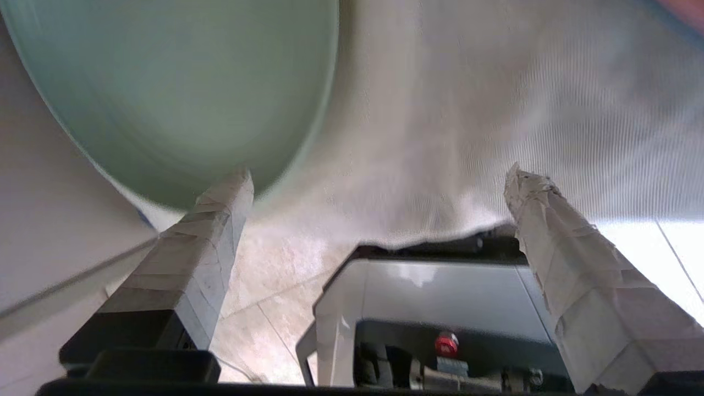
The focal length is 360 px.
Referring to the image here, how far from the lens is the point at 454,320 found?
1.436 feet

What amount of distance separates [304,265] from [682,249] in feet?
2.35

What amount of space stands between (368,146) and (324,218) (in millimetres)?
48

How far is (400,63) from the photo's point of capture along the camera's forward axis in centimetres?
13.2

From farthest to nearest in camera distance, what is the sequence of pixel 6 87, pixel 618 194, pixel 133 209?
1. pixel 133 209
2. pixel 6 87
3. pixel 618 194

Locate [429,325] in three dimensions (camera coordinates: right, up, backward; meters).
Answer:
(0.098, -0.164, -0.460)

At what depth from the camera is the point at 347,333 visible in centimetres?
54.2

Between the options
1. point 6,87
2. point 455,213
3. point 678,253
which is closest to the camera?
point 455,213

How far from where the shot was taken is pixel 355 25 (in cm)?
13.0

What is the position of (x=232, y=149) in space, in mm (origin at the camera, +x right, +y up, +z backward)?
(-65, 27, -190)

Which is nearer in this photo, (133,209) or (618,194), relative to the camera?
(618,194)

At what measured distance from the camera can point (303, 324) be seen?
0.97 metres

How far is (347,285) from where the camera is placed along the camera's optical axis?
1.666 ft

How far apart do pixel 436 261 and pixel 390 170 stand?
0.29m

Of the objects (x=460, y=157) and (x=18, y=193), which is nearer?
(x=460, y=157)

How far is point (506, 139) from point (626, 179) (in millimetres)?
42

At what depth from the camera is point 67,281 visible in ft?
0.80

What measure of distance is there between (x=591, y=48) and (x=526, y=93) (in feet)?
0.07

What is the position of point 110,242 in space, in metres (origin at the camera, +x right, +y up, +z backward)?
(-0.188, -0.033, -0.269)

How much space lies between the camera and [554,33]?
106 mm

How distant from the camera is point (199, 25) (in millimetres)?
171

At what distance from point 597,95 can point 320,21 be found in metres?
0.10

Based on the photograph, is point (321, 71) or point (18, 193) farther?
point (18, 193)
